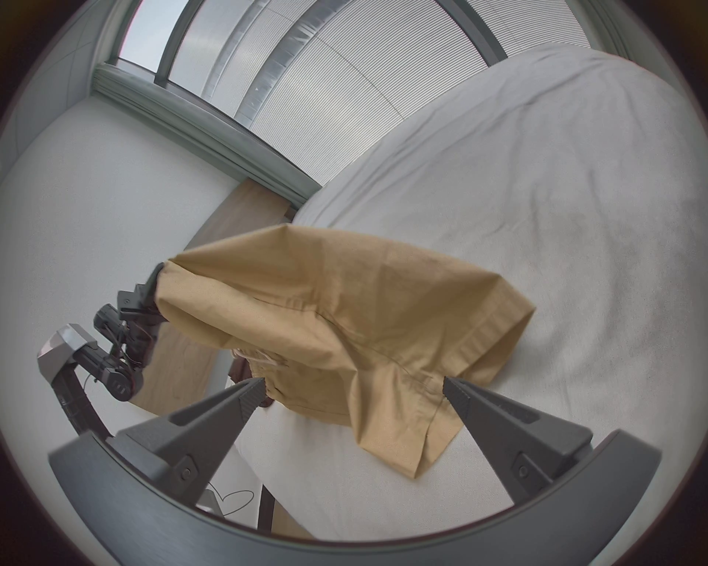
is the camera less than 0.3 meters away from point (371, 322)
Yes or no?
Yes.
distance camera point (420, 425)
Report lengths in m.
0.17 meters.
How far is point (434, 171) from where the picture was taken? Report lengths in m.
0.37 meters.
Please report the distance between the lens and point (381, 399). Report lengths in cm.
19 centimeters.
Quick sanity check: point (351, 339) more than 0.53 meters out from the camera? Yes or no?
No.
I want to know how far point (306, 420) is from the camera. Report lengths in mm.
295 millimeters.
